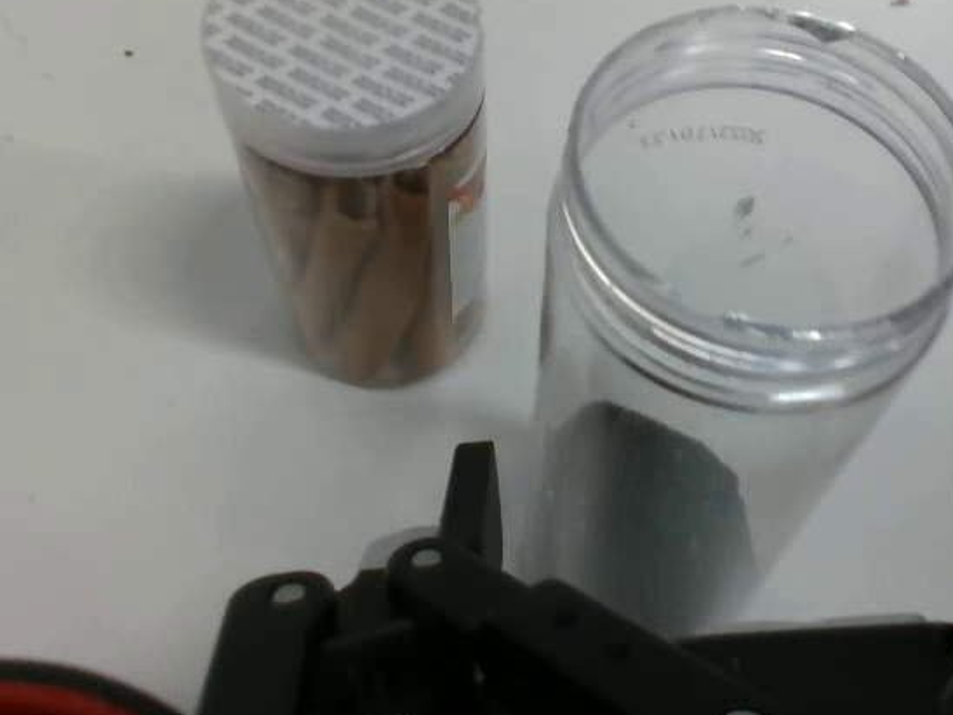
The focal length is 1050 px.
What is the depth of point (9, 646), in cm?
28.3
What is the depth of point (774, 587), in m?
0.301
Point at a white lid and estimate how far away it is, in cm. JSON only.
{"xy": [341, 37], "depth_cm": 24.0}
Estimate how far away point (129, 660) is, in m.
0.282
